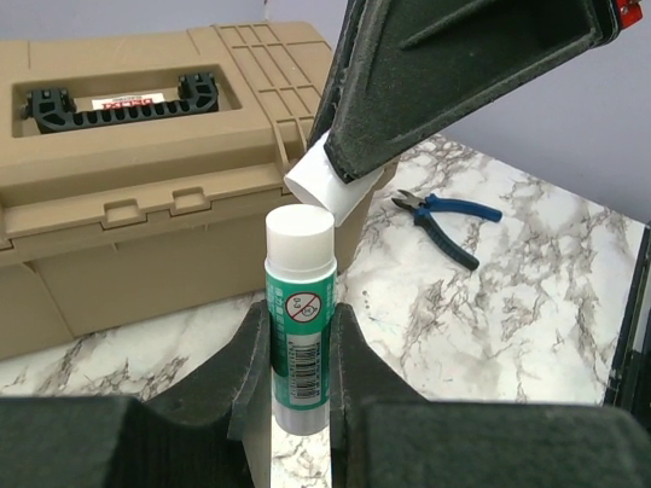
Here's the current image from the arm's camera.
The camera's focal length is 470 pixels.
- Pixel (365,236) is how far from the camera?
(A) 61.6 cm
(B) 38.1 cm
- (A) 61.6 cm
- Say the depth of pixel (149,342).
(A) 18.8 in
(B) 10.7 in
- (A) 18.8 in
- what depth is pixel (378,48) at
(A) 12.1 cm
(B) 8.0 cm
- (A) 12.1 cm
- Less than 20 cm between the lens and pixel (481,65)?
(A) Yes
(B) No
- (A) Yes
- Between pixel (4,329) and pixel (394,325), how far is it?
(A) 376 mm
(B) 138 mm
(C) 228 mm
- (A) 376 mm
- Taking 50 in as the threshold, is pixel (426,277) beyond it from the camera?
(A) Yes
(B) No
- (B) No
